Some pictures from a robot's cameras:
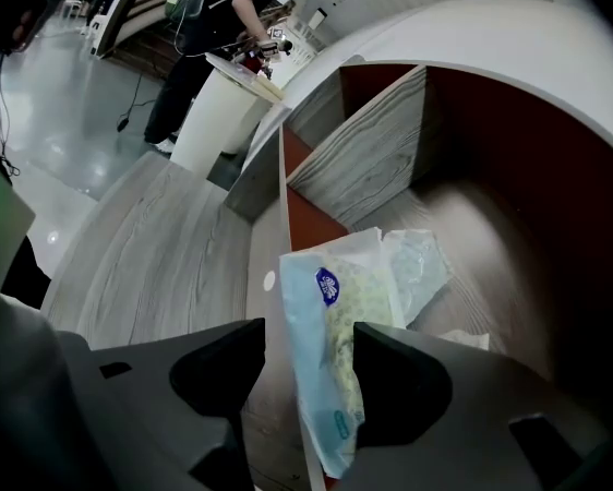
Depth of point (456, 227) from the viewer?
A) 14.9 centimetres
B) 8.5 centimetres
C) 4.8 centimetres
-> A
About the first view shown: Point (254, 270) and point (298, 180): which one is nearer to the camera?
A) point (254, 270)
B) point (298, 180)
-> B
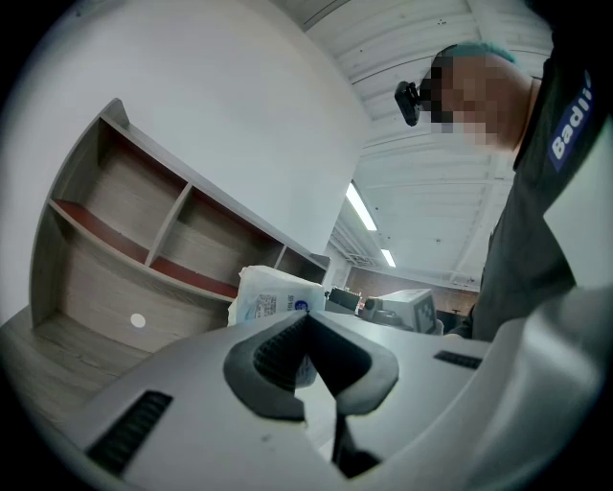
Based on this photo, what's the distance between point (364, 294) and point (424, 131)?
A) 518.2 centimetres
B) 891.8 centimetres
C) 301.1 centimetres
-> A
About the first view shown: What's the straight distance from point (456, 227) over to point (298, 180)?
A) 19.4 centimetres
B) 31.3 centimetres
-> A
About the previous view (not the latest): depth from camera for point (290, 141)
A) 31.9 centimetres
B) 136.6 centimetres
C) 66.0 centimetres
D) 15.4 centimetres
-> A
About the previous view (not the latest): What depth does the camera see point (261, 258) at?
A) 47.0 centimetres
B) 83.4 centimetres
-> A
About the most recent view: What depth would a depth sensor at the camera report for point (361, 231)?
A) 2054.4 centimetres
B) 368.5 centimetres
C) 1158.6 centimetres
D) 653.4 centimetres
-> B
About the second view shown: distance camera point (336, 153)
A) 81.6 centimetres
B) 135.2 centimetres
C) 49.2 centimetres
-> A
